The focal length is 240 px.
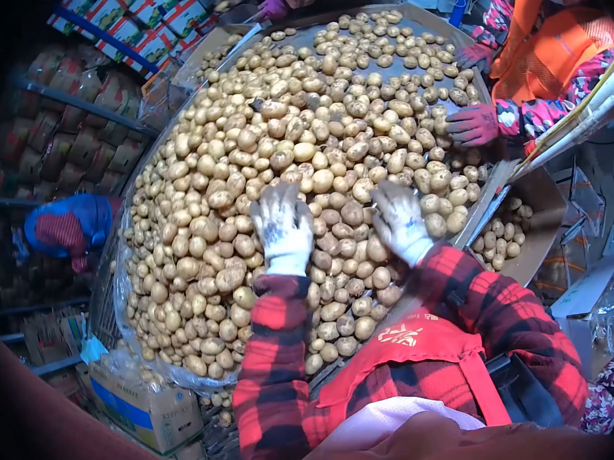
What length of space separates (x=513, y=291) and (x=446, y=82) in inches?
25.75

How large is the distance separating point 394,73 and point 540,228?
723mm

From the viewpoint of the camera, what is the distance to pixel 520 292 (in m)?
0.247

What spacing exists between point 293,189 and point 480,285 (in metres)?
0.366

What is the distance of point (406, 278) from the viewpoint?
0.524m

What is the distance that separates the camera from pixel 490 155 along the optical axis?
1.684 feet

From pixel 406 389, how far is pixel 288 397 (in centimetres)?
19.5

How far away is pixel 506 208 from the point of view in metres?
0.625

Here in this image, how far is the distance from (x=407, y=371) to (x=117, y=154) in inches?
91.22

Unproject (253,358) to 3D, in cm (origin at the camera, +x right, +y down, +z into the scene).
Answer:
(-8.8, 20.2, 32.6)

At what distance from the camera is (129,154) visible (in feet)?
5.153

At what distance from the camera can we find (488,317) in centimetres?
27.0

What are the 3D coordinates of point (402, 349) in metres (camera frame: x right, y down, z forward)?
(0.113, 0.143, 0.239)

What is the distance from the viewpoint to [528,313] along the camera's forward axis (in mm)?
189

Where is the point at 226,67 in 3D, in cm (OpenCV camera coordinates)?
(-30.2, -58.9, 66.9)

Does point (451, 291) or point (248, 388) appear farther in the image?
point (451, 291)

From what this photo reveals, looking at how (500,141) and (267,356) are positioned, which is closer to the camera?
(267,356)

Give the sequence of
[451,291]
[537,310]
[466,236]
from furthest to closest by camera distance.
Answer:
[466,236] > [451,291] > [537,310]

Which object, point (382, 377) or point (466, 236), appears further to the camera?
point (466, 236)

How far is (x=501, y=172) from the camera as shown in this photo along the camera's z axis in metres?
0.451

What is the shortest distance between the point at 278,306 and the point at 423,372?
229 millimetres

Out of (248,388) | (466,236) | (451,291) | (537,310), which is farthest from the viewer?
(466,236)

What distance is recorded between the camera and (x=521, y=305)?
0.209 metres
